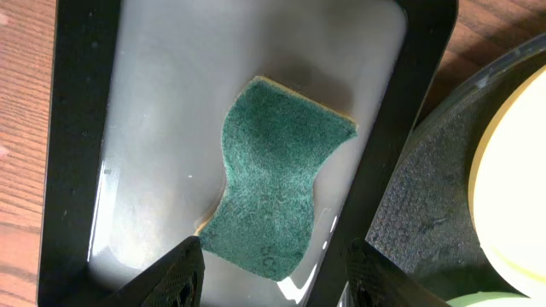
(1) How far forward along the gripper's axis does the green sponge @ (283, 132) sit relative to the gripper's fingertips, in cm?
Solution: about 7.4 cm
